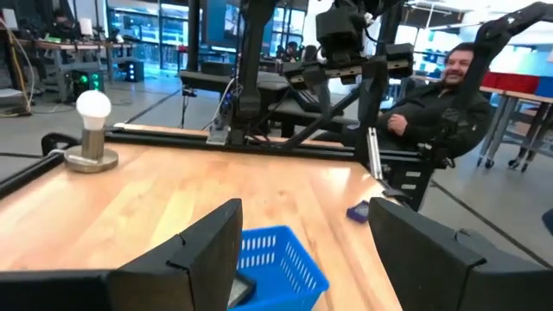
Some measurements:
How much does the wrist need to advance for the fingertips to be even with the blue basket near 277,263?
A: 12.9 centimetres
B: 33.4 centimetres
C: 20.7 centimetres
C
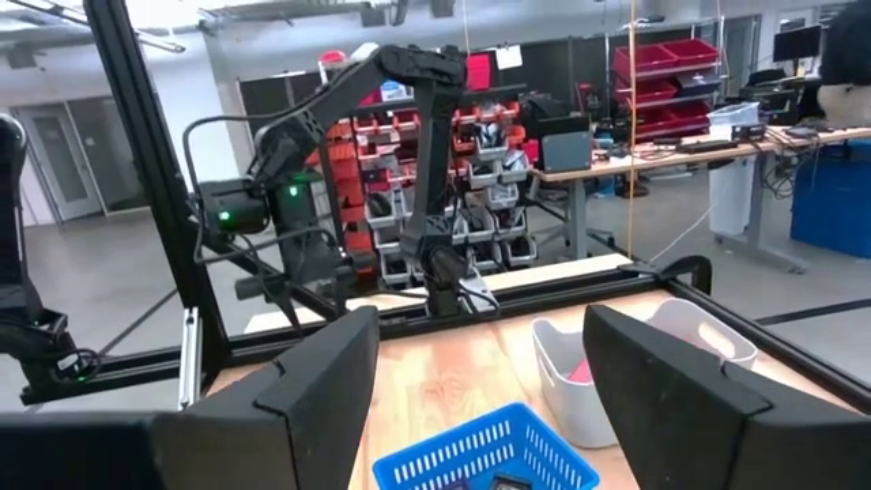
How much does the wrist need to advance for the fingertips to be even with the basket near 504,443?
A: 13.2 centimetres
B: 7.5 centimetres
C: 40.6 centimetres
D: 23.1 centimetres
D
